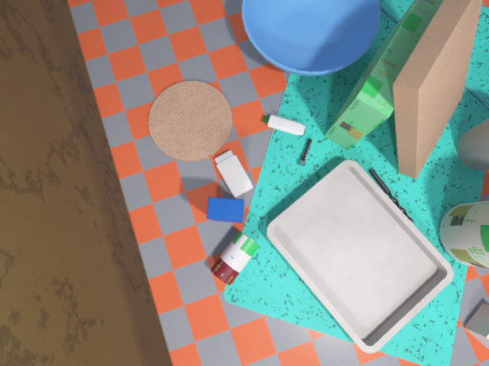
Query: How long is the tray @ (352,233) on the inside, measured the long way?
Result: 14.7 centimetres
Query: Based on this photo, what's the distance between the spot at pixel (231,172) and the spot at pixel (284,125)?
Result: 8.1 centimetres
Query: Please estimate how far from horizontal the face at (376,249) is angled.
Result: 0°
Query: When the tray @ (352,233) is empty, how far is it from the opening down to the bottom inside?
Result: 1.4 centimetres
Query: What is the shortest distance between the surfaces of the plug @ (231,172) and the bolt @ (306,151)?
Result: 5.6 centimetres
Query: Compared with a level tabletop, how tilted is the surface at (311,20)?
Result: 0°
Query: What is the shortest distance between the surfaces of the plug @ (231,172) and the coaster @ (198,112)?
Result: 0.7 centimetres
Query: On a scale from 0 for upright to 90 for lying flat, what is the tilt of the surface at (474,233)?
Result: 0°
